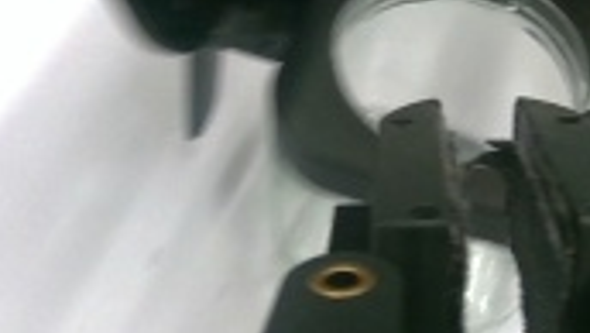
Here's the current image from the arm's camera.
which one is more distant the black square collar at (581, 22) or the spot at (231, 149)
spot at (231, 149)
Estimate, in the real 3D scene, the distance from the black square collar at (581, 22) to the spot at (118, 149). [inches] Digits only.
5.8
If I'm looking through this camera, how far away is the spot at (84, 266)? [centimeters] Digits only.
22.6
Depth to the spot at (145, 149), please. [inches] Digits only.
9.7
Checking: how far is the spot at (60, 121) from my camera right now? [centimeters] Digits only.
25.0
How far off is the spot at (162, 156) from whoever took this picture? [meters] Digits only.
0.245
